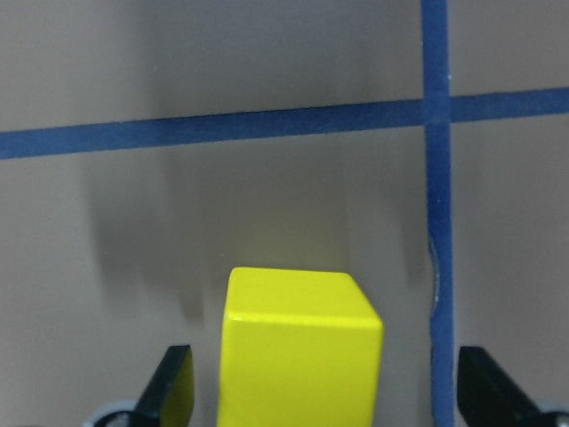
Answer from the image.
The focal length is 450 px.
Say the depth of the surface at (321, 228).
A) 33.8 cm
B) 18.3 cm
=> B
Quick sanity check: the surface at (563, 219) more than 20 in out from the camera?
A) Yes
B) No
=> B
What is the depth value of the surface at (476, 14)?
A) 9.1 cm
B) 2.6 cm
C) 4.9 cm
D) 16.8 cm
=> D
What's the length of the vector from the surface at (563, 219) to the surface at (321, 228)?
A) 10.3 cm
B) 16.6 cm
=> A
